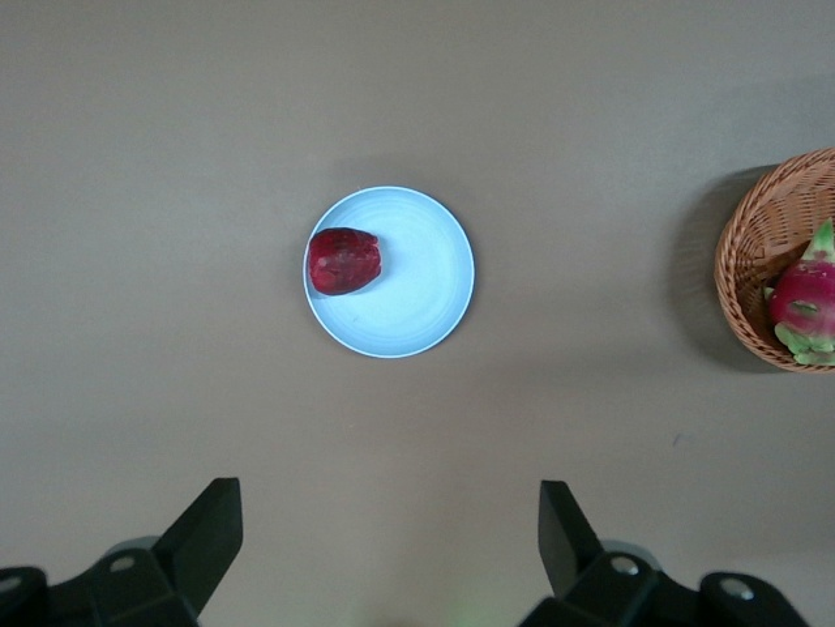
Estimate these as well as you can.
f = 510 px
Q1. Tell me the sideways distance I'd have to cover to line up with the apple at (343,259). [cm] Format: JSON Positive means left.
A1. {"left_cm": 7.4}

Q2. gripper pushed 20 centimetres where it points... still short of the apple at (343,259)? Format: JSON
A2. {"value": true}

